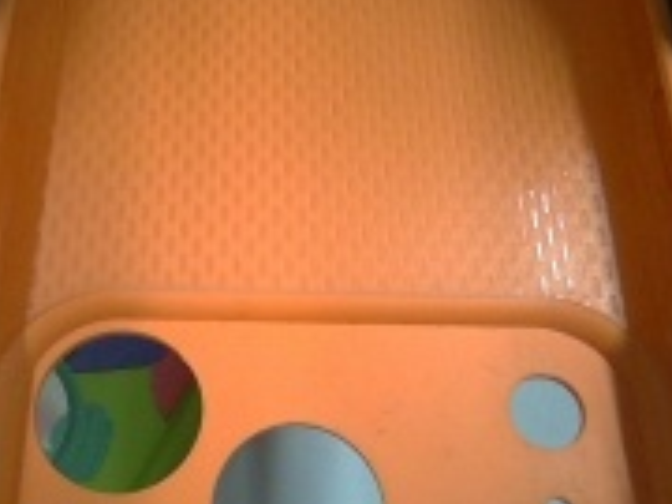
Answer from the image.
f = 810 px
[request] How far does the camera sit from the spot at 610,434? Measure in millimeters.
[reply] Around 76 mm
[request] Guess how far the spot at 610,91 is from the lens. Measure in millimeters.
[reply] Around 91 mm
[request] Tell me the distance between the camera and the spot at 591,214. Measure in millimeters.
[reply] Around 86 mm
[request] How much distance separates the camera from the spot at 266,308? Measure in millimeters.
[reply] Around 77 mm
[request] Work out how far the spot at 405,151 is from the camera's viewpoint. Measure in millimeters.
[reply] Around 86 mm
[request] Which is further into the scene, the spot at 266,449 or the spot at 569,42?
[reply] The spot at 266,449
